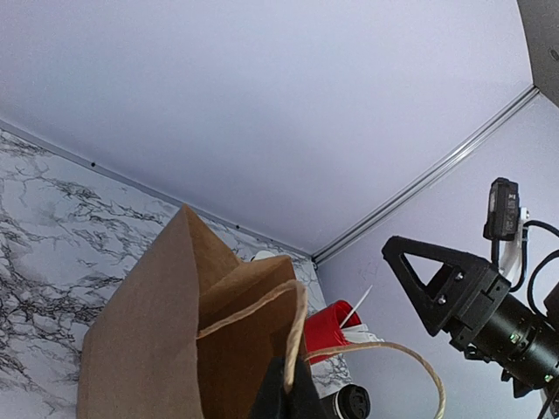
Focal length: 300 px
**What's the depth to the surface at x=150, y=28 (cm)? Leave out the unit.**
39.1

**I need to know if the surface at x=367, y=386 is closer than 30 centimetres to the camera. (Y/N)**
N

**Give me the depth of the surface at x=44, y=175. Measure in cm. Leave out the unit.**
41.3

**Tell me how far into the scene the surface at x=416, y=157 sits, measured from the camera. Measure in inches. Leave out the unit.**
30.7

